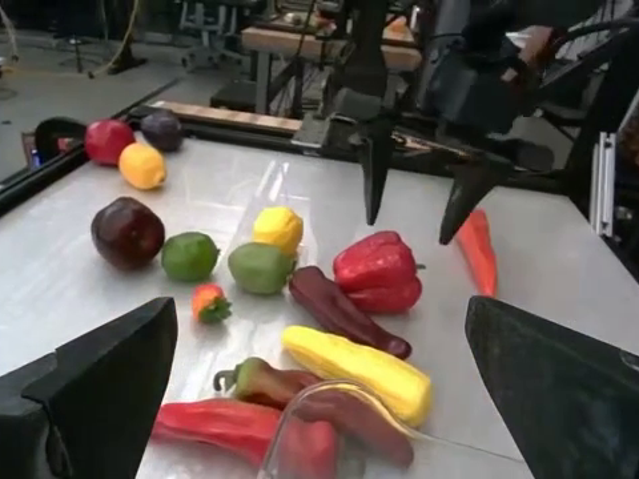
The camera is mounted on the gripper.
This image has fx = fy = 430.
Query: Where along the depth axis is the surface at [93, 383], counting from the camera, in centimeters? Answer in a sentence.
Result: The depth is 6.6 centimeters.
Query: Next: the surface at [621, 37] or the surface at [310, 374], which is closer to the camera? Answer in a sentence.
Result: The surface at [310, 374] is closest.
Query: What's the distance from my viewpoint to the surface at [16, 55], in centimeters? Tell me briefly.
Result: Approximately 396.7 centimeters.
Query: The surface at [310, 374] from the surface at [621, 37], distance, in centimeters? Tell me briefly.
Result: 61.4 centimeters or so.
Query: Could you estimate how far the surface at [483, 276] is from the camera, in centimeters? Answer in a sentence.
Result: The camera is 46.9 centimeters from the surface at [483, 276].
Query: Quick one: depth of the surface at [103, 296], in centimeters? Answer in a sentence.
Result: It's about 37.5 centimeters away.
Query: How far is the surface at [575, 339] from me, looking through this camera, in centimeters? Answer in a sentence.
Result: The depth is 8.3 centimeters.
